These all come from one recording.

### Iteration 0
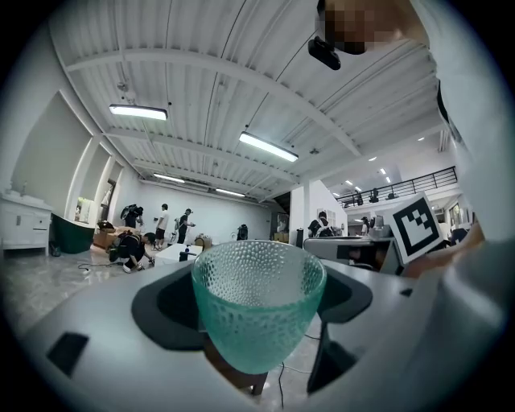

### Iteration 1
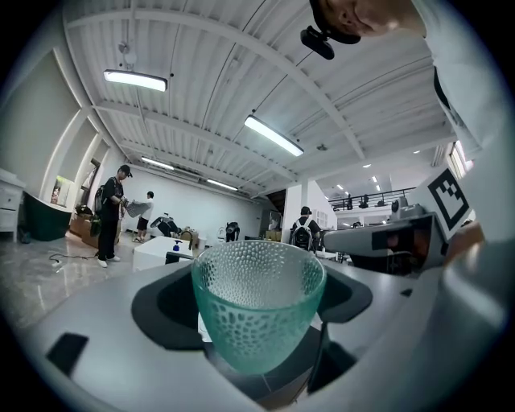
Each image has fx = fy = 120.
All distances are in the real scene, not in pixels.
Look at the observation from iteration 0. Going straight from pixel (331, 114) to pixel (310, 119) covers 0.35 meters.
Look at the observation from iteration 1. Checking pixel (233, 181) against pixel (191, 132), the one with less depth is pixel (191, 132).
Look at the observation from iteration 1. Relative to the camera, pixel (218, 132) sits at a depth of 2.28 meters.
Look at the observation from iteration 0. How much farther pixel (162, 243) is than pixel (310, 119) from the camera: 1.88 meters.
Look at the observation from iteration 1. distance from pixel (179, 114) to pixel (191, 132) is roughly 0.44 meters
